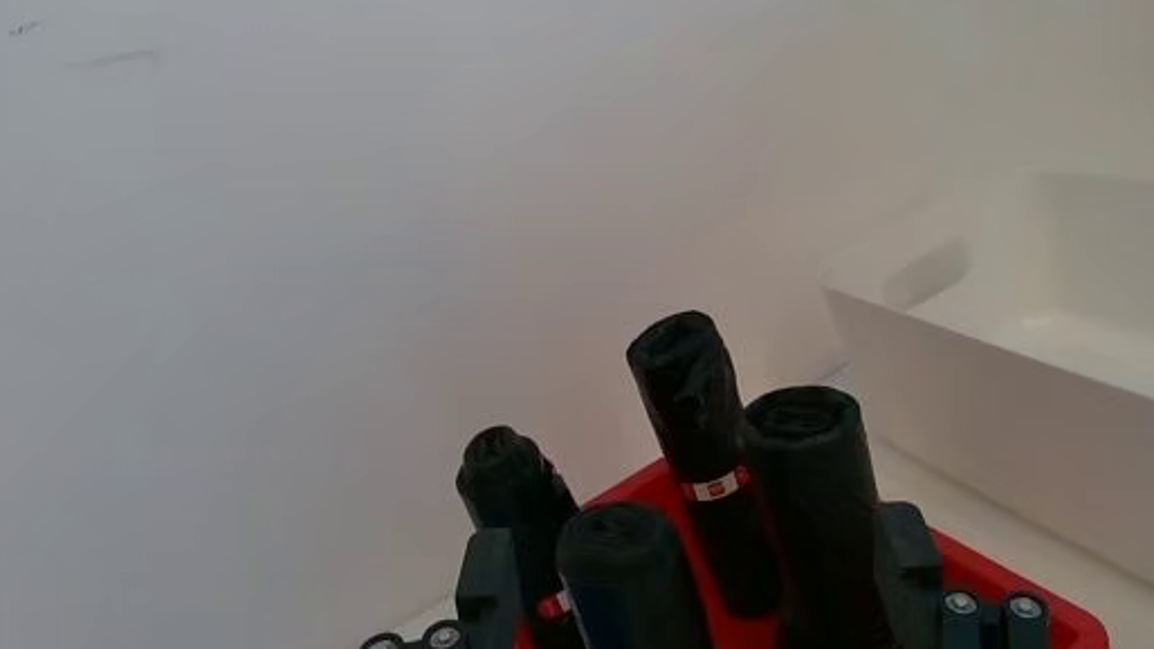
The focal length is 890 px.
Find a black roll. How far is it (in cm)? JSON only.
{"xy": [623, 564], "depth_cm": 27.1}
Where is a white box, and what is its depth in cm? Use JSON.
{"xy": [1051, 333], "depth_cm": 61.2}
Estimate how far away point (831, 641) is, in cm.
33.7
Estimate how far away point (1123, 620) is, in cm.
39.1
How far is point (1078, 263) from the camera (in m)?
0.592
